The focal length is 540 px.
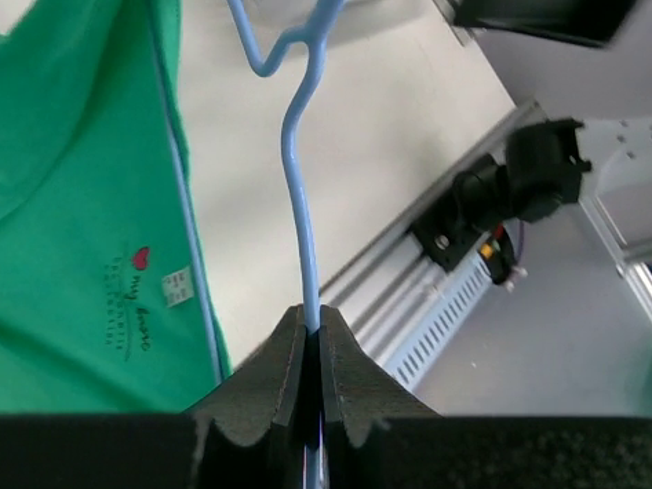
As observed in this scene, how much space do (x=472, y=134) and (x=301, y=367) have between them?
65.5cm

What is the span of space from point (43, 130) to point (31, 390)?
148 millimetres

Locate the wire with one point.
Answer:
[295,174]

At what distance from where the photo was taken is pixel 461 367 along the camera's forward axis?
56.2 centimetres

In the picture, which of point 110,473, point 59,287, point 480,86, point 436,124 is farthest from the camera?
point 480,86

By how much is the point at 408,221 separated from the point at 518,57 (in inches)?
16.16

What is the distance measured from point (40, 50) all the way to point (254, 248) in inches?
8.64

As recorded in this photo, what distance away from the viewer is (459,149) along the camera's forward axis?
2.230 ft

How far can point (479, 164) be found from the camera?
0.660 m

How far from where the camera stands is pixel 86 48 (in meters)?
0.279

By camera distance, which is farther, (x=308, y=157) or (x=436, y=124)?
(x=436, y=124)

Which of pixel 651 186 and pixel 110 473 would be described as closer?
pixel 110 473

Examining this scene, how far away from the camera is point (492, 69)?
0.853 metres

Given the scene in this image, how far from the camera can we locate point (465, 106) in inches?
28.28

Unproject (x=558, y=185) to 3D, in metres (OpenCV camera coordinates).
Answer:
(0.225, -0.057, 0.523)

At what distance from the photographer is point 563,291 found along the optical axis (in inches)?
28.67

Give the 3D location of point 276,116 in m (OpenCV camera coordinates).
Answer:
(-0.047, -0.121, 0.512)

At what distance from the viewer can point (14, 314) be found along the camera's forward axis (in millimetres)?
294
